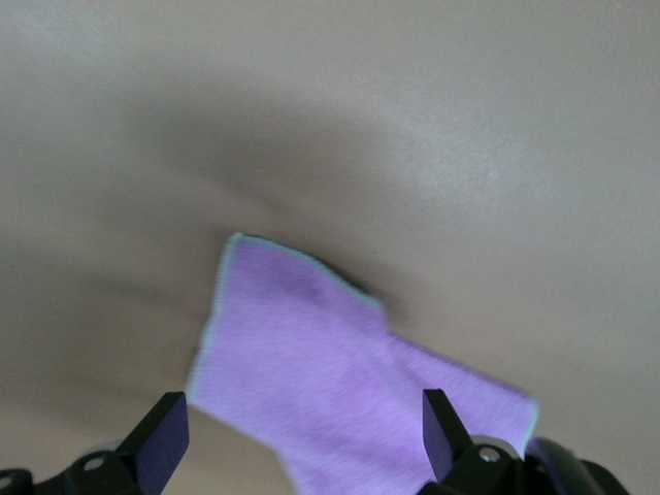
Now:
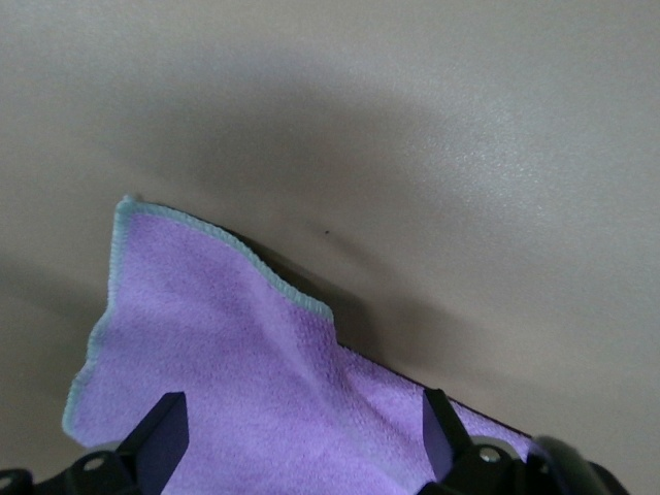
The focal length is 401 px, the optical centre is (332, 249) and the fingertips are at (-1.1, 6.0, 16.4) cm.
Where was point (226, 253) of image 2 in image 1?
[306, 269]
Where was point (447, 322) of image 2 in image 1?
[460, 308]
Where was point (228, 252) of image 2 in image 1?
[307, 268]
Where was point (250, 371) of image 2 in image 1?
[321, 352]
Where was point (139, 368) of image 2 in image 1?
[240, 353]
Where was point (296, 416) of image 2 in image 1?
[354, 382]
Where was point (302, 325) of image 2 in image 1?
[362, 317]
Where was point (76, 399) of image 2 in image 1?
[197, 377]
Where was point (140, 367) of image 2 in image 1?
[241, 352]
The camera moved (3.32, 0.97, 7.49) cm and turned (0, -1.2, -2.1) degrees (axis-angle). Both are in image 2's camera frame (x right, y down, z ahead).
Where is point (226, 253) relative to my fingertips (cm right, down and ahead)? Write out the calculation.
Same point in image 1: (306, 269)
Lens distortion: small
Without the rotation = (306, 269) rotated by (0, 1.2, 2.1) degrees = (314, 268)
Parallax in x = 314 - 226 = 88 px
Pixels from centre = 314 - 332 = -18 px
Depth = (focal length * move right - pixels from centre * move ahead) / parallax = (401 * 3.32 - (-18) * 7.49) / 88 = (1331.32 - (-134.82)) / 88 = 1466.14 / 88 = 16.7 cm
Right of the camera = (x - centre x) * depth / focal length = (226 - 332) * 16.7 / 401 = -4.4 cm
Down from the camera = (y - centre y) * depth / focal length = (253 - 249) * 16.7 / 401 = 0.2 cm
Offset = (right, down, depth) - fingertips = (-4.4, 0.2, 16.7) - (-1.1, 6.0, 16.4) = (-3.3, -5.8, 0.3) cm
Between the fingers? no
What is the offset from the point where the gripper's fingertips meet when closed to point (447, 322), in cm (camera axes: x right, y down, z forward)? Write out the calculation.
Same point in image 1: (460, 308)
Lens distortion: small, but the parallax is too slight for a reliable depth
Depth by eye: about 16.9 cm
Right of the camera = (x - centre x) * depth / focal length = (447 - 332) * 16.9 / 401 = 4.8 cm
Down from the camera = (y - centre y) * depth / focal length = (322 - 249) * 16.9 / 401 = 3.1 cm
Offset = (right, down, depth) - fingertips = (4.8, 3.1, 16.9) - (-1.1, 6.0, 16.4) = (5.9, -2.9, 0.5) cm
Between the fingers? no
